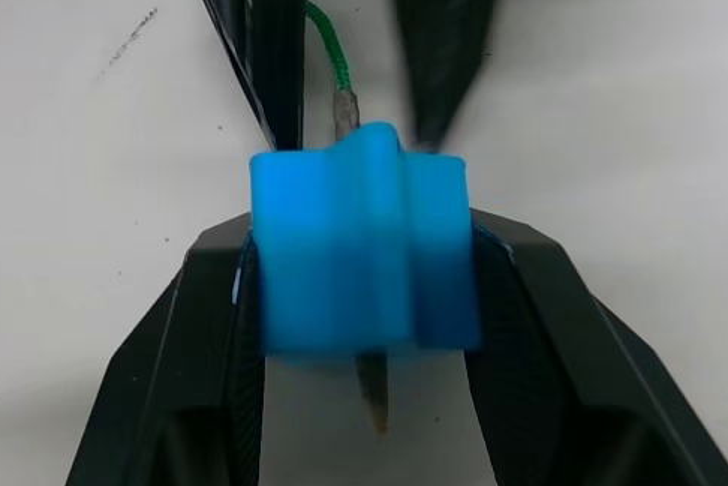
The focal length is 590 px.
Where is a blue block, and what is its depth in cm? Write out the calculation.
Pixel: (363, 219)
Edge pixels: (354, 132), (372, 348)
Span in pixels = √((372 - 354)² + (348 - 132)²) = 217 px
True span ≈ 2.7 cm
Depth = focal length · true span / span in pixels = 590 · 2.7 / 217 = 7.3 cm
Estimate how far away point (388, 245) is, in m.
0.073
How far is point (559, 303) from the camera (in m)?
0.066
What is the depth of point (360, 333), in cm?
7.2
